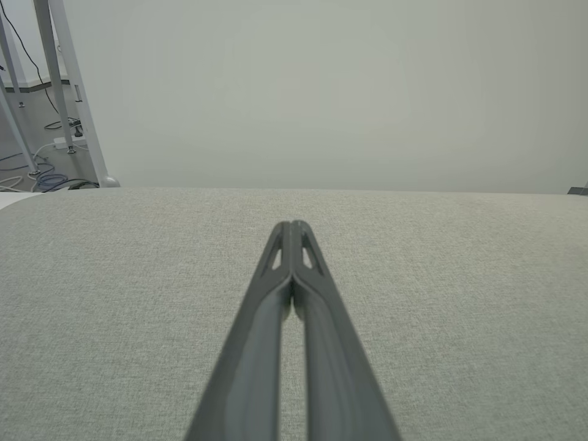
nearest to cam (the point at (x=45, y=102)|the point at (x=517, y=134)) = the point at (x=517, y=134)
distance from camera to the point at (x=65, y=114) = 129 cm
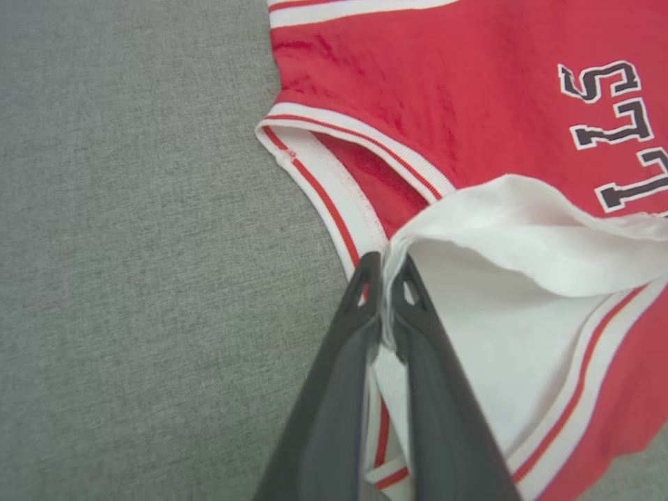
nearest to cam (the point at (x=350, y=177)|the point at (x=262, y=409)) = the point at (x=262, y=409)
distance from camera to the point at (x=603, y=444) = 12 cm
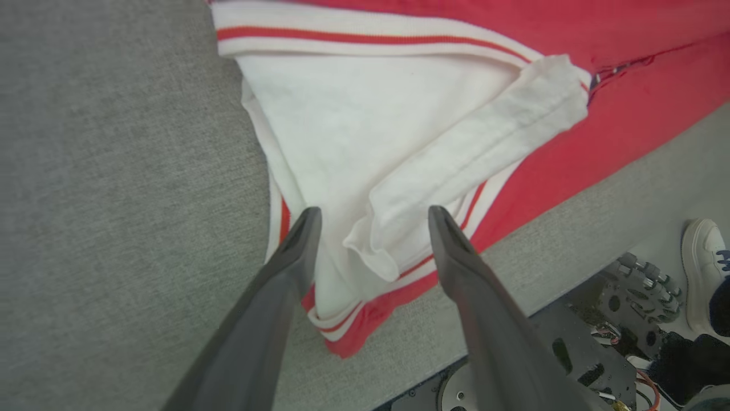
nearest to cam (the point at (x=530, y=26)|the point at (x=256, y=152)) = the point at (x=256, y=152)
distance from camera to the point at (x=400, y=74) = 12 cm
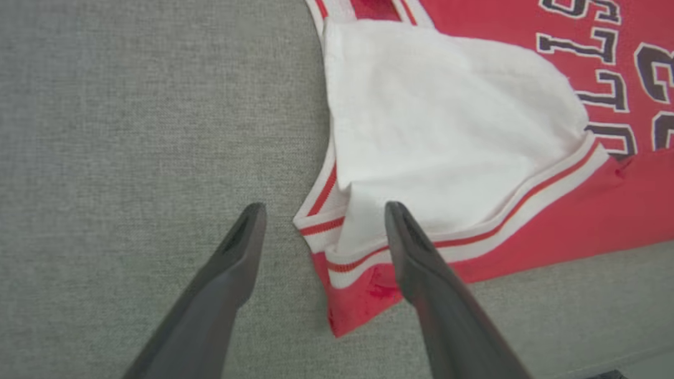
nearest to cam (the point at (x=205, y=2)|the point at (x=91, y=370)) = the point at (x=91, y=370)
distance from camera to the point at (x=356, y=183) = 13 cm
